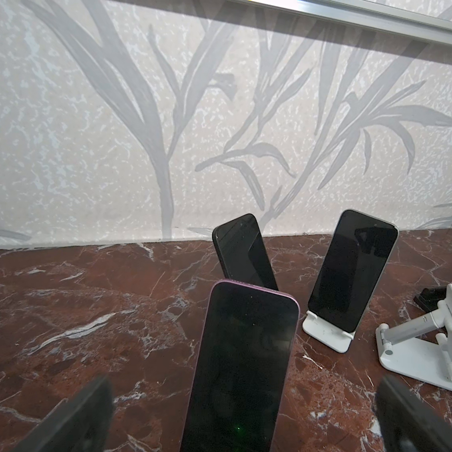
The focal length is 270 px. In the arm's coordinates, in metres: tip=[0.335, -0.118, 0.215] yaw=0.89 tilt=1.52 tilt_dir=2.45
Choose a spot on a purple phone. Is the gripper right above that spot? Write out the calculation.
Purple phone: pixel (248, 340)
Going straight down, the gripper lands: below the image
Gap right in the image ≈ 0.013 m
Gap up in the image ≈ 0.086 m
Image right, in the arm's axes = (cos(yaw), sin(yaw)) = (cos(0.89), sin(0.89)) = (0.629, 0.777)
Image up, in the arm's axes = (-sin(yaw), cos(yaw)) = (-0.777, 0.629)
Move = gap right × image right + gap up × image up = 0.013 × (0.629, 0.777) + 0.086 × (-0.777, 0.629) = (-0.059, 0.064) m
Goal = tip + move = (0.335, -0.118) + (-0.059, 0.064) = (0.276, -0.054) m
Length of the move = √((-0.059)² + 0.064²) = 0.087 m
Lined up (within 0.02 m)? 0.087 ≥ 0.02, so no
